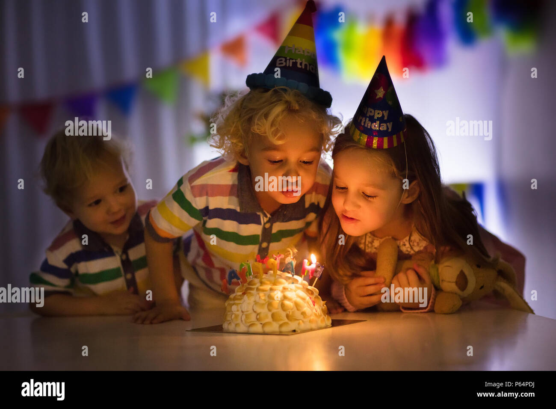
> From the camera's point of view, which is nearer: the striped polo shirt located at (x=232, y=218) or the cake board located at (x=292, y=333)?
cake board
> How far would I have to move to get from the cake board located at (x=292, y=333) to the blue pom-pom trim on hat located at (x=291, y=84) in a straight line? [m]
0.474
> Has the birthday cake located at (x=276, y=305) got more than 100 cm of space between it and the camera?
yes
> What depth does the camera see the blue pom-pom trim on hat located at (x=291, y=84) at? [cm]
155.2
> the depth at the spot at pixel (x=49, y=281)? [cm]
174.9
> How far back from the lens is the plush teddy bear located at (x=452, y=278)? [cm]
155.7
